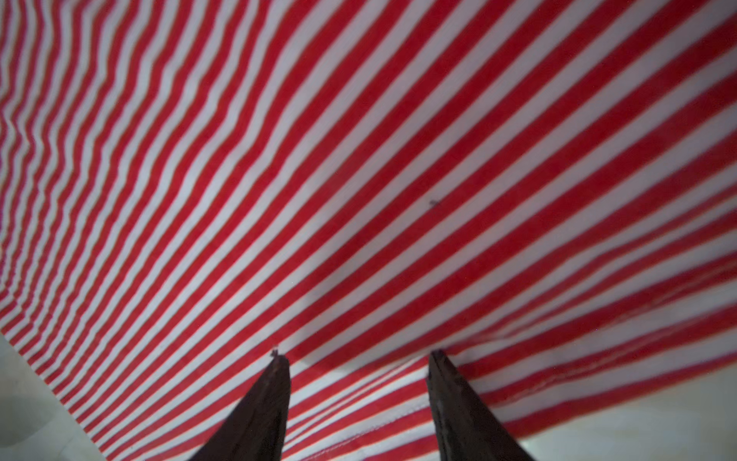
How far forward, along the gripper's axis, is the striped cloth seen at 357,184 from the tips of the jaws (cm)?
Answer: Approximately 2.4 cm
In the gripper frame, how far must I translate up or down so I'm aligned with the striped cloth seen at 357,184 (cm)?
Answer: Up by 5.7 cm
